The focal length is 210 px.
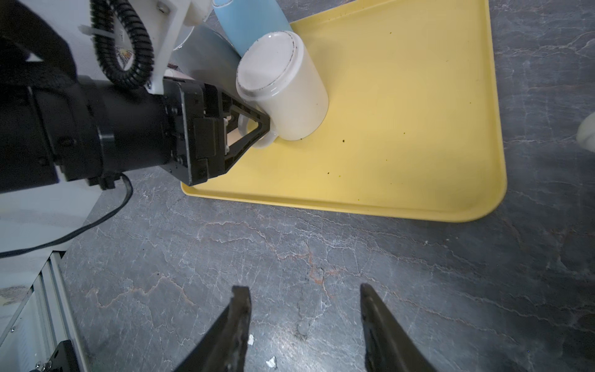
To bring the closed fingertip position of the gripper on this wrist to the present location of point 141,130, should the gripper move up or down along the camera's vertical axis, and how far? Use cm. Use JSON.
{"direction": "up", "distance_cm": 8.1}

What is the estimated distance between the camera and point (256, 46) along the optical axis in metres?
0.226

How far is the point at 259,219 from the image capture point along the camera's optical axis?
25.9 centimetres

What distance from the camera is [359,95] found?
0.819 feet

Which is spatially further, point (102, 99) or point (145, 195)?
point (145, 195)

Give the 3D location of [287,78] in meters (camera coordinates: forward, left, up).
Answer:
(0.201, 0.016, 0.089)

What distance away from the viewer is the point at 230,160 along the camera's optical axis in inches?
7.39

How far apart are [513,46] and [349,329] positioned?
0.289 meters

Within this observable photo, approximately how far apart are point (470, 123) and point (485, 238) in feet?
0.310

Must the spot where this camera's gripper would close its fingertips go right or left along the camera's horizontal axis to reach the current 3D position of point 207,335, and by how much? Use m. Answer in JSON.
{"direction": "left", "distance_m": 0.029}

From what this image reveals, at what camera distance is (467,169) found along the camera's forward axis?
0.181 meters

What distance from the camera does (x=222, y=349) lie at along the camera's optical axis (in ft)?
0.206

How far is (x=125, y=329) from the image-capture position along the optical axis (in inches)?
11.74

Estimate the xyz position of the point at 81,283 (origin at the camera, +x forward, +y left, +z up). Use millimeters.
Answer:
(379, 403, -178)

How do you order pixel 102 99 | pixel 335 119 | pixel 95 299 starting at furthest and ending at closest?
pixel 95 299 → pixel 335 119 → pixel 102 99

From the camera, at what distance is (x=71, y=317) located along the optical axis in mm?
357

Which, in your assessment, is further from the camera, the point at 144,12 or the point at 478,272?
the point at 478,272

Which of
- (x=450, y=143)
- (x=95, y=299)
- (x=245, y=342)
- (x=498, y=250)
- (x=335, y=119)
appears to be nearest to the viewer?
(x=245, y=342)

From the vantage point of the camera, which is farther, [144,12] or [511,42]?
[511,42]

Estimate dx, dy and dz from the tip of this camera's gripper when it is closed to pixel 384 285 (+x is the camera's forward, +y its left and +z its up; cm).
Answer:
(8.9, -7.0, -3.7)

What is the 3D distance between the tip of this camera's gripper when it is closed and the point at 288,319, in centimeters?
14.0

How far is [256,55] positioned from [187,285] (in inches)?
10.89

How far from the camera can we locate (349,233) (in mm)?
209

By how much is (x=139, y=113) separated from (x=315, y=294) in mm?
200

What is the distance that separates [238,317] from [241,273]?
183 mm

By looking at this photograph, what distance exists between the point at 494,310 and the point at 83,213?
0.704 meters

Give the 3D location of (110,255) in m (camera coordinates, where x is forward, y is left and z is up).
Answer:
(0.367, 0.340, -0.127)
